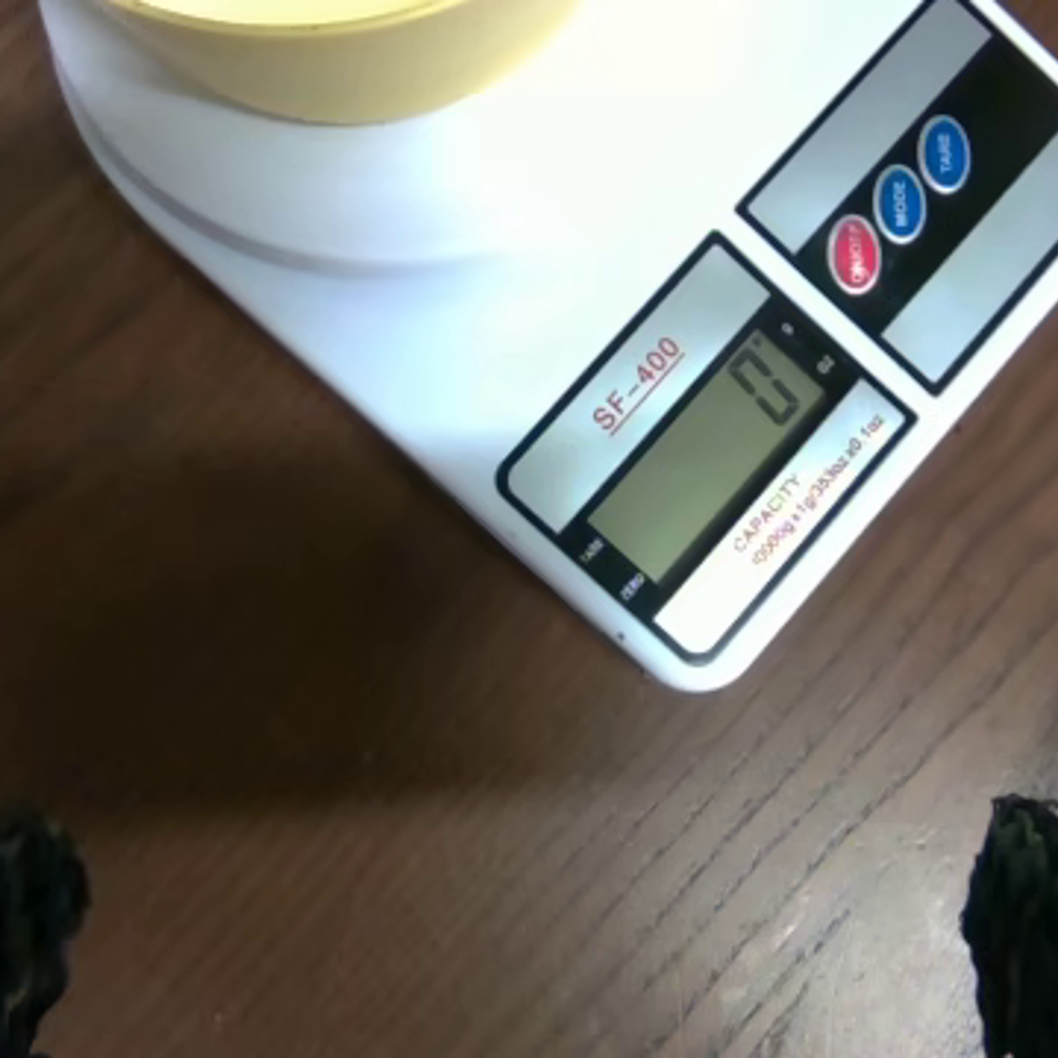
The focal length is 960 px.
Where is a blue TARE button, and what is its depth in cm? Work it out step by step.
Position in the image: (947, 142)
Endpoints: (946, 116), (946, 192)
Size in pixels = 192 − 116 = 76 px
Real size ≈ 1.6 cm
Distance = focal length × real size ÷ size in pixels = 960 × 1.6 ÷ 76 = 20.2 cm
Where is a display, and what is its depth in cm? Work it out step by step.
Position in the image: (750, 409)
Endpoints: (620, 548), (796, 362)
Size in pixels = √((796 − 620)² + (548 − 362)²) = 256 px
Real size ≈ 5.1 cm
Distance = focal length × real size ÷ size in pixels = 960 × 5.1 ÷ 256 = 19.1 cm
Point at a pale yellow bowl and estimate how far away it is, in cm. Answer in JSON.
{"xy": [321, 60], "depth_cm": 13.7}
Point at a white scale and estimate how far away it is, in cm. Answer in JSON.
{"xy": [665, 280], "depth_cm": 18.8}
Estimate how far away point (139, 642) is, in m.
0.20
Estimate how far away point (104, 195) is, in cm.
21.4
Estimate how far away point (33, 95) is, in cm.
21.7
